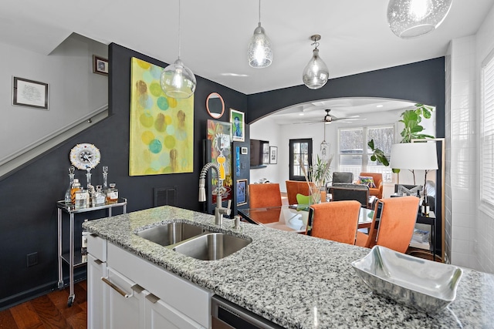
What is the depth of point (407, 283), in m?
0.81
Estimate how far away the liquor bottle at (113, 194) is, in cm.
244.1
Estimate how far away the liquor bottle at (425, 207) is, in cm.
293.2
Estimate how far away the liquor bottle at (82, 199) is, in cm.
219.1
